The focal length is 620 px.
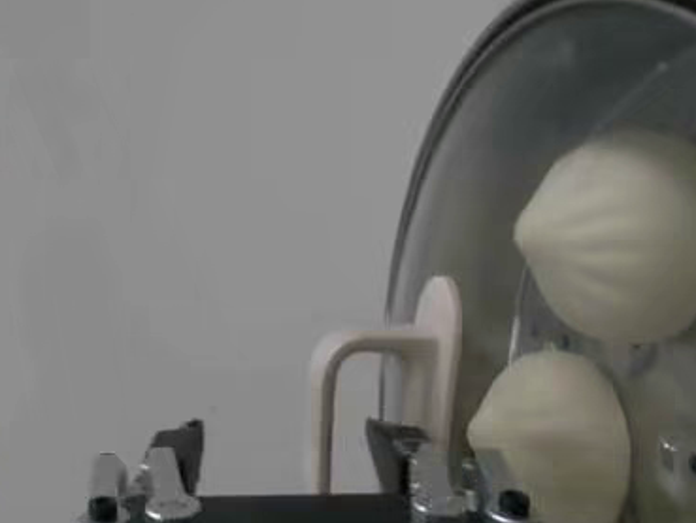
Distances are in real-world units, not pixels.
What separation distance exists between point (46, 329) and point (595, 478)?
1.471ft

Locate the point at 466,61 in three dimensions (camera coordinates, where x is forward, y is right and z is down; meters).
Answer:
(0.254, 0.045, -0.077)

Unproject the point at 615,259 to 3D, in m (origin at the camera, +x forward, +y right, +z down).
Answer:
(0.229, 0.091, 0.000)

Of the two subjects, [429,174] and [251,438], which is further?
[251,438]

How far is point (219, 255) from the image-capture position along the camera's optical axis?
1.784ft

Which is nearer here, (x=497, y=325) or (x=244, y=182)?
(x=497, y=325)

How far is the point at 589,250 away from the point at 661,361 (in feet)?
0.18

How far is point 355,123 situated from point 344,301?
0.16 metres

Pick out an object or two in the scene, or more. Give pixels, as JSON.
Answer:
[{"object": "white handle", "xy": [438, 357]}]

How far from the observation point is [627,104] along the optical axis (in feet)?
0.81

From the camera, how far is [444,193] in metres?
0.30

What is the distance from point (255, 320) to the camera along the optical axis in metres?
0.55

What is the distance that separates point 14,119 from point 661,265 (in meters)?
0.50

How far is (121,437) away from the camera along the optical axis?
1.724ft

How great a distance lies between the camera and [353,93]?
566mm

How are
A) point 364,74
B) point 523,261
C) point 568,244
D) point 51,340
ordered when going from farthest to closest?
point 364,74 → point 51,340 → point 523,261 → point 568,244

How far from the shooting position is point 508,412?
0.912ft

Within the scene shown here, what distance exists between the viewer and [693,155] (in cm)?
22.9
